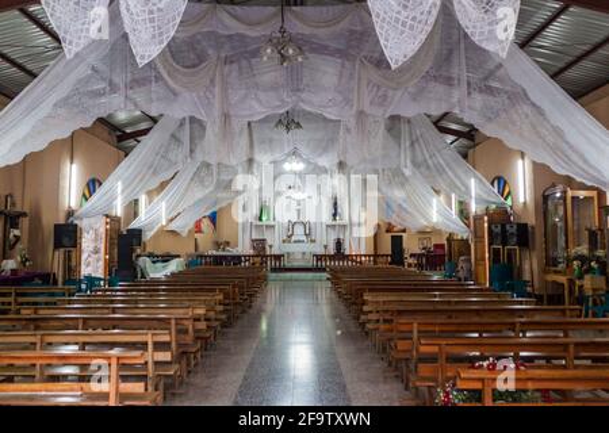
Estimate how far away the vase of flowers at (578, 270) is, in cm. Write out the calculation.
Edge pixels: (577, 259), (578, 280)
True size ≈ 38.6 cm
Size in the image = √((578 - 577)² + (280 - 259)²) = 21 px
Focal length ≈ 500 px
Distance from the camera = focal length · true size / size in the image = 500 · 38.6 / 21 = 919.0 cm
